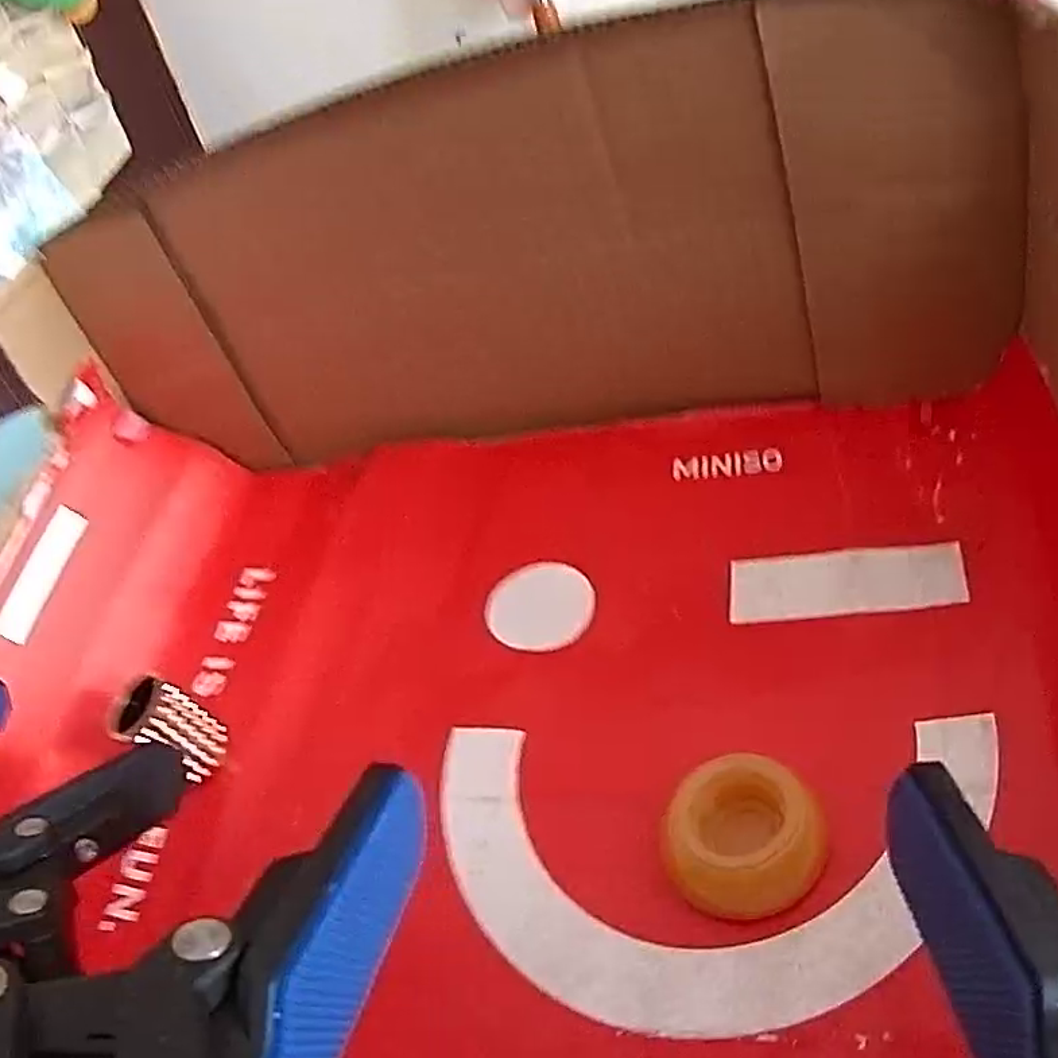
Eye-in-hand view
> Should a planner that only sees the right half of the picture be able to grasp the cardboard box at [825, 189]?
yes
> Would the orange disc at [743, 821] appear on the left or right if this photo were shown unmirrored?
right
